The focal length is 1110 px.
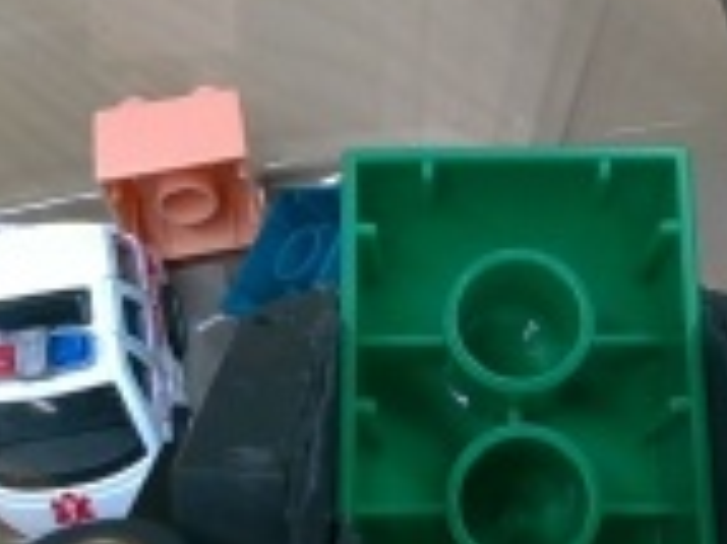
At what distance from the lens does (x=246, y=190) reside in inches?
9.60

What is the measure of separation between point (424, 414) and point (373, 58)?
0.661 feet

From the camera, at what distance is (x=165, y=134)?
236 millimetres

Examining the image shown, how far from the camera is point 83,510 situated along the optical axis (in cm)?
21.4

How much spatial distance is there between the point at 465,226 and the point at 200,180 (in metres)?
0.149

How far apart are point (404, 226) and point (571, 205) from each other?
15 millimetres

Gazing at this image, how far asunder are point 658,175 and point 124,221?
16.1 centimetres

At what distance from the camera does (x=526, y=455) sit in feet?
0.288

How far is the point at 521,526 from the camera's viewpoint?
8.8 centimetres

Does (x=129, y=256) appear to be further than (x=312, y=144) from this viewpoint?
No

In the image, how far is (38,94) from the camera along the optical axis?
283mm

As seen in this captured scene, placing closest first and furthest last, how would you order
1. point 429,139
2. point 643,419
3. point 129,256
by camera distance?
point 643,419, point 129,256, point 429,139

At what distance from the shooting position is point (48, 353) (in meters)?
0.207

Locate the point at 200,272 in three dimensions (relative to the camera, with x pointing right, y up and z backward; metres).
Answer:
(-0.037, 0.000, -0.256)

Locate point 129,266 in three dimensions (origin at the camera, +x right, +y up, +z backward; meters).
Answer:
(-0.047, 0.001, -0.227)

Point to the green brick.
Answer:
(516, 424)

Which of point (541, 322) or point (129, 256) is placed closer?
point (541, 322)

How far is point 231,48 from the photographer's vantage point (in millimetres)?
287
